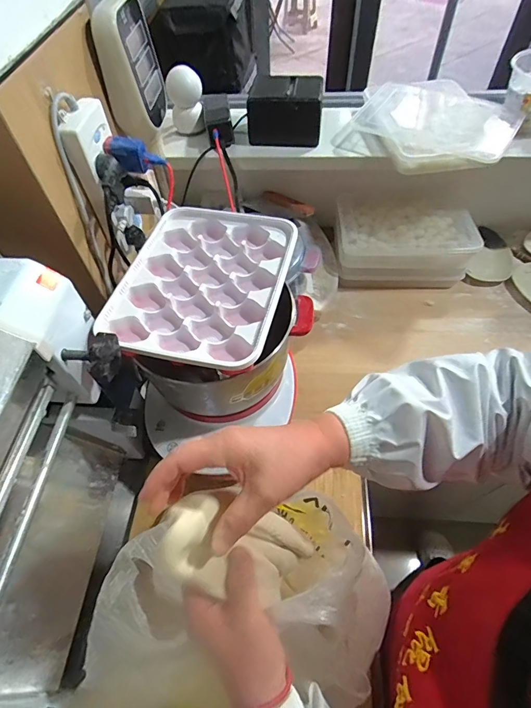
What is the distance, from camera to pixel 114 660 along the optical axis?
0.425 meters

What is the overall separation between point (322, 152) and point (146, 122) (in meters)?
0.353

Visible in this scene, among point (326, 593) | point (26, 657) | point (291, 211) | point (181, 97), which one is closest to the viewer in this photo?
point (326, 593)

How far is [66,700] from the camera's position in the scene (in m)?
0.478

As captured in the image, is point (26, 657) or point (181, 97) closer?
point (26, 657)

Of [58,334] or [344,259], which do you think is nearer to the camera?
[58,334]

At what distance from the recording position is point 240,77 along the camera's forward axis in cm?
159.9

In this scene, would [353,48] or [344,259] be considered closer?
[344,259]

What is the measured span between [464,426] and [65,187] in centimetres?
57.1

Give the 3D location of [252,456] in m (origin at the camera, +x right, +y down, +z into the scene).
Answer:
(-0.010, 0.079, 0.294)

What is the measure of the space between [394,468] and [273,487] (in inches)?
4.21

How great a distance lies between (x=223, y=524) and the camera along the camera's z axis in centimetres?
28.5

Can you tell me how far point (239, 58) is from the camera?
1.547 meters

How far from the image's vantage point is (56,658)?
52.1cm

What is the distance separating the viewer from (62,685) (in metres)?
0.527

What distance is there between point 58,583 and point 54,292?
16.46 inches

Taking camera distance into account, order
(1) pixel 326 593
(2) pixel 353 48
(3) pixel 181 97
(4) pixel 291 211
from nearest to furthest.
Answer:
(1) pixel 326 593
(3) pixel 181 97
(4) pixel 291 211
(2) pixel 353 48

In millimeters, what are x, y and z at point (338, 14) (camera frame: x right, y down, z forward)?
(350, -1623, 1839)

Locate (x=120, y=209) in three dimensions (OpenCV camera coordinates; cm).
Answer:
(-23.5, -23.5, 62.2)

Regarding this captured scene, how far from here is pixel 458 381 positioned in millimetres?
331

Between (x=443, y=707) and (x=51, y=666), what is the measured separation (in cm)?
51.5

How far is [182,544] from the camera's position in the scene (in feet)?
0.937

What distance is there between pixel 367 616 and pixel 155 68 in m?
0.899
